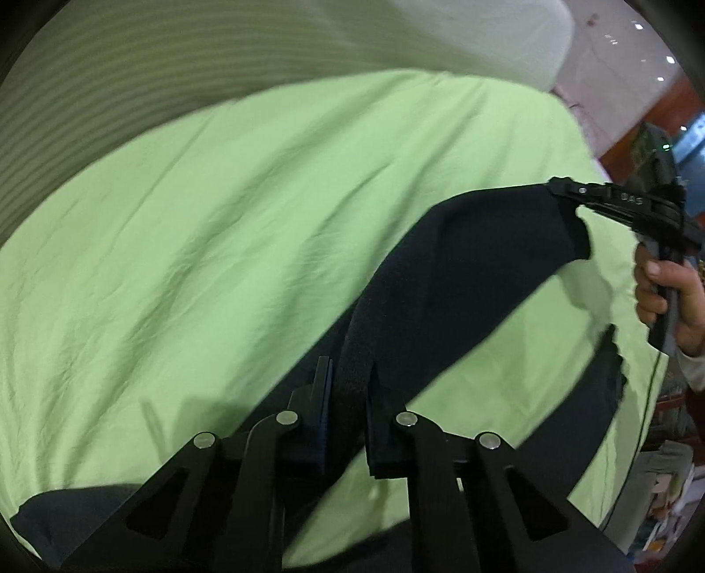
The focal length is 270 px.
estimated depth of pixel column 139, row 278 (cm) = 15.4
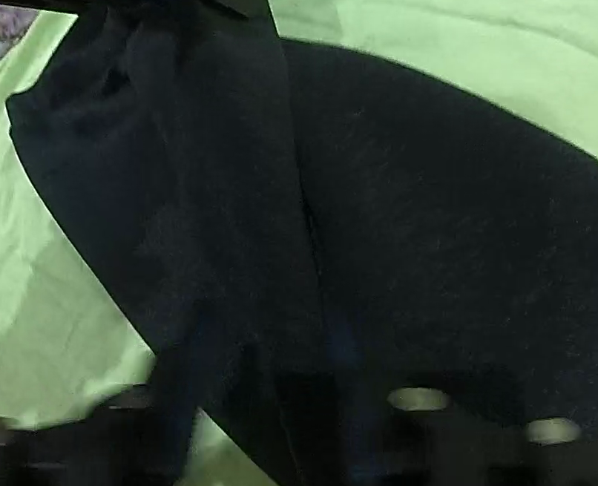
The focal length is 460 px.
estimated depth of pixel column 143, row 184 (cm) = 19.4
